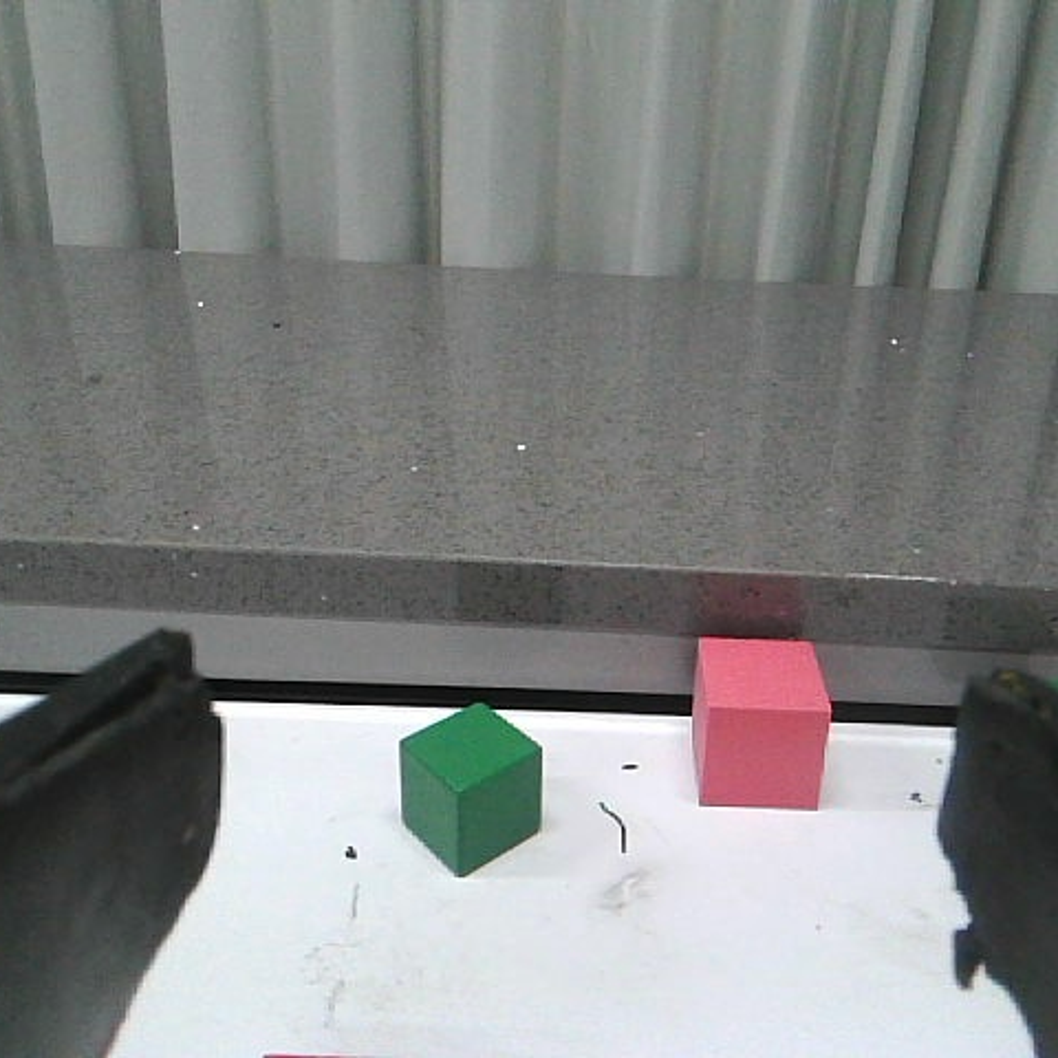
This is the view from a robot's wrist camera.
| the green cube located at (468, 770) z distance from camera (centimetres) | 47.9 |
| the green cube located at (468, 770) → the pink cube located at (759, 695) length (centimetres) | 14.3 |
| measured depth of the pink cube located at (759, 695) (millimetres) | 519 |
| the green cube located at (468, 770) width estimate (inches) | 2.9 |
